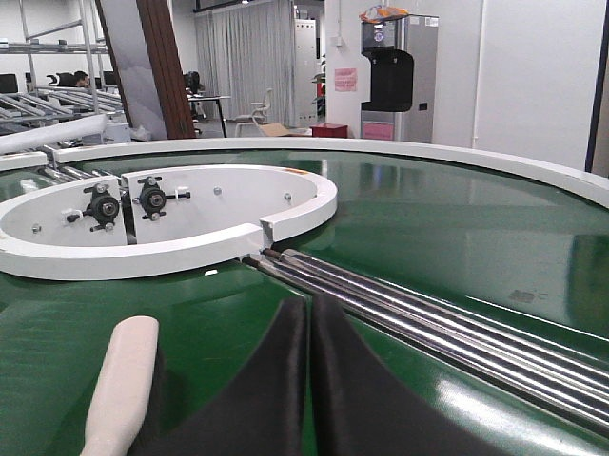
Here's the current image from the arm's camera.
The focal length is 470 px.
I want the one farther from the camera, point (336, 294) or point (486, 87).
point (486, 87)
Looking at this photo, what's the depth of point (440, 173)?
about 122.2 centimetres
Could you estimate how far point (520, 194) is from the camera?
about 99.5 centimetres
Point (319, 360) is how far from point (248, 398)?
about 2.4 centimetres
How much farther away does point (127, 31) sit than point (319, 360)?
about 194.3 centimetres
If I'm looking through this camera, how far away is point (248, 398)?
about 7.3 centimetres
